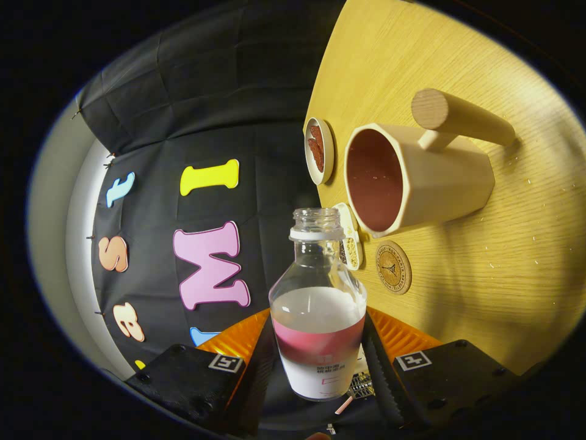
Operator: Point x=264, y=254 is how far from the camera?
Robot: 0.692m
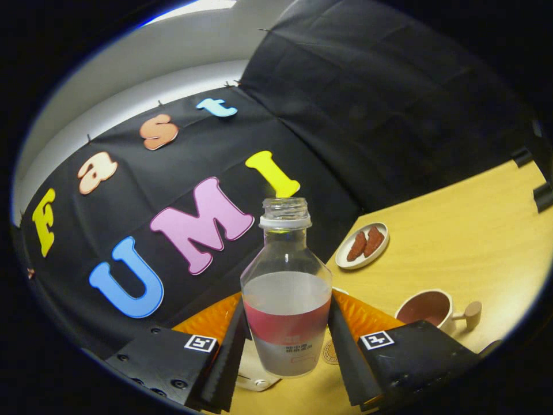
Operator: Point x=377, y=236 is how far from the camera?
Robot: 0.543m
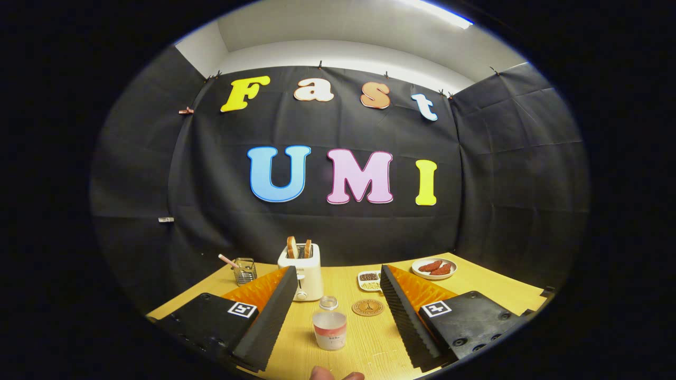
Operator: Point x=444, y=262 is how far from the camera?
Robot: 0.618m
